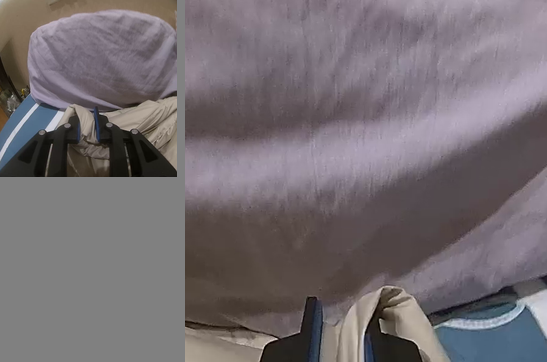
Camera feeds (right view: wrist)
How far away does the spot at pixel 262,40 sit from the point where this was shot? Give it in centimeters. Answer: 15.1 cm
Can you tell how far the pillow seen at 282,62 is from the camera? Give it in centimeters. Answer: 15.6 cm
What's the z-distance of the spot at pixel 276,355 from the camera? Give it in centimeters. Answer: 8.4 cm
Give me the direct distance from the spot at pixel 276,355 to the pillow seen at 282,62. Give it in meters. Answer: 0.120 m
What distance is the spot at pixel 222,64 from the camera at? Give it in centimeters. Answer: 14.7 cm
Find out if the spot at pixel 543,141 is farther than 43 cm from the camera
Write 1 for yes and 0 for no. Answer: 0
